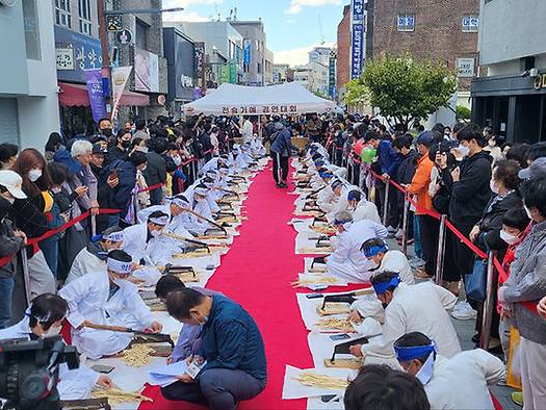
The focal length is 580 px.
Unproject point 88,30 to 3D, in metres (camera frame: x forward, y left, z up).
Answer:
(19.15, 6.01, 5.69)

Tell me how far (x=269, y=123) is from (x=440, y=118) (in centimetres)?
795

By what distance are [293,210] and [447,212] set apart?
553 centimetres

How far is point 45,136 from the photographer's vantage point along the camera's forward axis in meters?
15.2

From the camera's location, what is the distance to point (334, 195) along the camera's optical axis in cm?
1104

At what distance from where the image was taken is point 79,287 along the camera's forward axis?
5.06 metres

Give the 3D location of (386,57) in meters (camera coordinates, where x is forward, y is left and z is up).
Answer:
(23.22, -4.53, 5.88)

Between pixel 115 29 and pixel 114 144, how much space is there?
750cm

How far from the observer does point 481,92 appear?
18.4m

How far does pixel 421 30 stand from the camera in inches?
1326

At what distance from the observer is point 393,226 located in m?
9.91

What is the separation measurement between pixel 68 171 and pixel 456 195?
4.14m

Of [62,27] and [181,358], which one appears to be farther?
[62,27]

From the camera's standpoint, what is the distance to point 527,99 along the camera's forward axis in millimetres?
15403

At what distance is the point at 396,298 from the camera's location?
4.25 metres

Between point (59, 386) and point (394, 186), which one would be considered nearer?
point (59, 386)

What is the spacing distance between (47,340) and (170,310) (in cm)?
139

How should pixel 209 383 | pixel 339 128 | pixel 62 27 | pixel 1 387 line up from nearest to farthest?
pixel 1 387, pixel 209 383, pixel 62 27, pixel 339 128

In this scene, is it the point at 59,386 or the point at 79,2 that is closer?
the point at 59,386

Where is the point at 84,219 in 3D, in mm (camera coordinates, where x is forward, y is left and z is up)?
(7338, 2355, -176)

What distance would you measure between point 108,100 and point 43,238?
28.3 ft

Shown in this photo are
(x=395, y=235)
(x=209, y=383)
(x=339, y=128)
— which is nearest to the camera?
(x=209, y=383)

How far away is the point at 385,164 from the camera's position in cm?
985
